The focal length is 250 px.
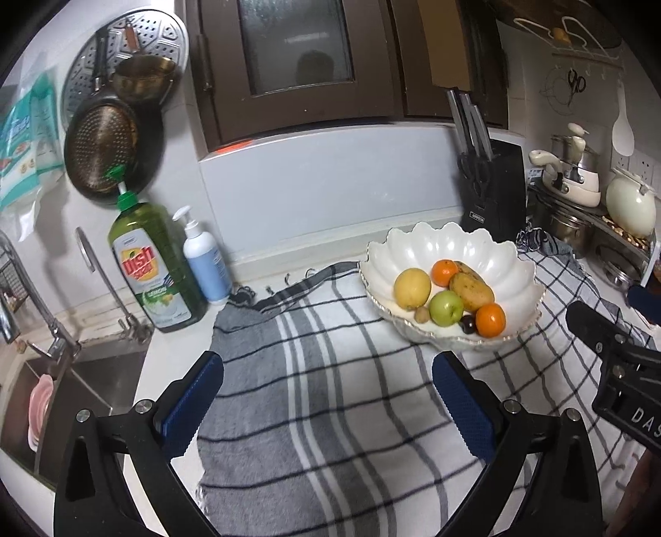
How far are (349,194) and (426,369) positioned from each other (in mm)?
333

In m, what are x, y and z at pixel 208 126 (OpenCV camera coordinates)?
(-0.223, -0.290, 0.377)

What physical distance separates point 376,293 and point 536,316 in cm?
22.5

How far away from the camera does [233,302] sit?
0.41 m

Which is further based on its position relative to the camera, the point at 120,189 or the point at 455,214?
the point at 455,214

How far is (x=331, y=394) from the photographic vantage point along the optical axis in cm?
27.8

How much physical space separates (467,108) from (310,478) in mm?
561

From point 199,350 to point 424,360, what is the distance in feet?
1.09

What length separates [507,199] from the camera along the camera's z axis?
39.5 centimetres

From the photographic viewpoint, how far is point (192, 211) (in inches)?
15.77

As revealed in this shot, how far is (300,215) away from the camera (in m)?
0.46

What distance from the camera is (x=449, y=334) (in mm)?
310

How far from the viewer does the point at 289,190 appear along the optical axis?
428 millimetres

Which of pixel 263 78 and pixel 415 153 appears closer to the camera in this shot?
pixel 263 78

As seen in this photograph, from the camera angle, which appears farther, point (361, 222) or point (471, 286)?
point (361, 222)

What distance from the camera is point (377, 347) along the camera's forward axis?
0.32 metres

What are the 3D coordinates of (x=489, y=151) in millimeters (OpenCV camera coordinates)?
(283, -226, 336)

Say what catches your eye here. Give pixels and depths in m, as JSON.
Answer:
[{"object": "bowl", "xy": [450, 248], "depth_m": 0.429}]
